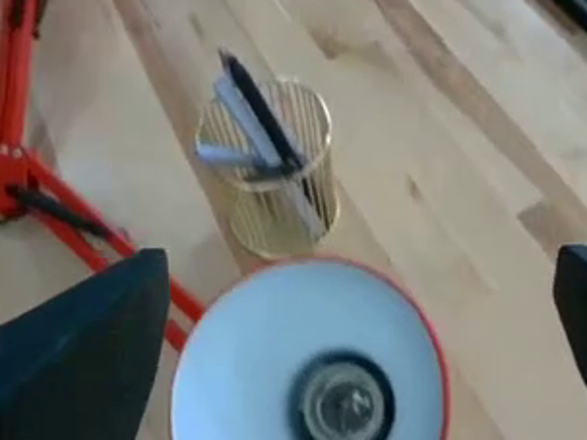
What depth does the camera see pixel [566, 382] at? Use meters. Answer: Close to 0.381 meters.
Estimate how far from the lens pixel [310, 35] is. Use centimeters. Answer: 54.0 centimeters, roughly.
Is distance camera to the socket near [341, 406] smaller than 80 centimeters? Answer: yep
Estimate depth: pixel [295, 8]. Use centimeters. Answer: Depth: 56.0 centimeters.
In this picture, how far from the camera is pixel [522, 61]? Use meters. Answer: Pixel [522, 61] sits about 0.498 meters away.
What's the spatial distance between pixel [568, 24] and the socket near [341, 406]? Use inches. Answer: About 15.2 inches apart.
